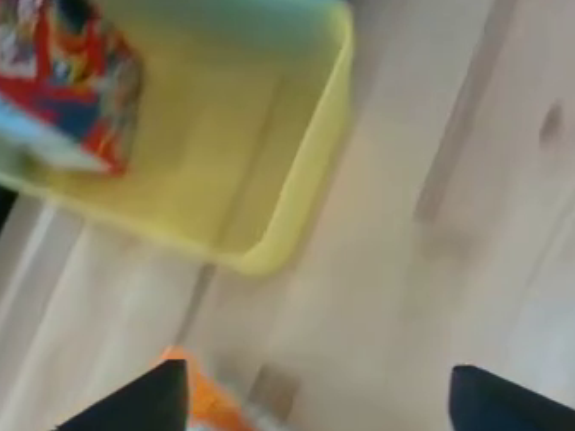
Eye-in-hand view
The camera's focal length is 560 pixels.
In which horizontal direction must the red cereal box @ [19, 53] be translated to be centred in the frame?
right
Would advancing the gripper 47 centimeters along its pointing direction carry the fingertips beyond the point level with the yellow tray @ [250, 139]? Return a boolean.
true
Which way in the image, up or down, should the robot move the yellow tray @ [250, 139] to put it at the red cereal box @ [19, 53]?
up
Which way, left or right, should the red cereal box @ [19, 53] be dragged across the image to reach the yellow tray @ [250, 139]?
right
